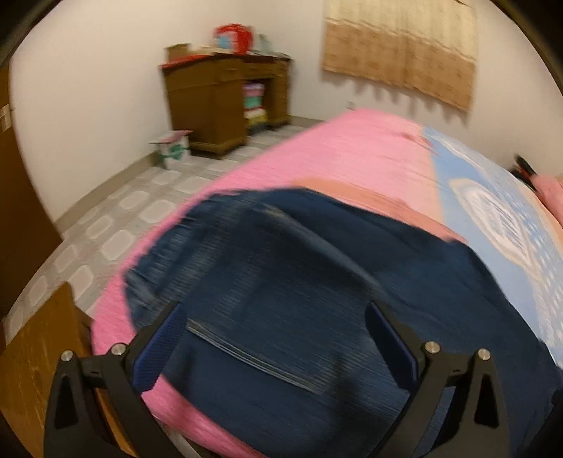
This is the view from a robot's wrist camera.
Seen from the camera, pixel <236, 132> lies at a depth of 60 inches.
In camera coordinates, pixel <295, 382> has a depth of 5 inches.
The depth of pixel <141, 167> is 56 inches.
